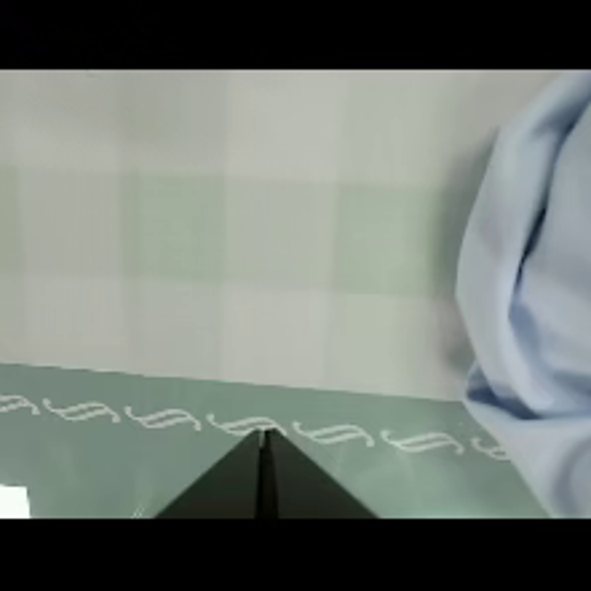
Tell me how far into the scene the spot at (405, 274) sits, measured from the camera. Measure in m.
It's roughly 0.239 meters from the lens.
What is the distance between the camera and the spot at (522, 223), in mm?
It's roughly 221 millimeters from the lens.
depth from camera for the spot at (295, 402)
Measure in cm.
Roughly 25.6 centimeters from the viewpoint.
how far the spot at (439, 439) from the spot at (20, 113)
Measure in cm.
21.2 centimeters or so.
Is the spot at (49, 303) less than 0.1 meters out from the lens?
no
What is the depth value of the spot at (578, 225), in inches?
The camera is 8.6 inches from the spot at (578, 225).
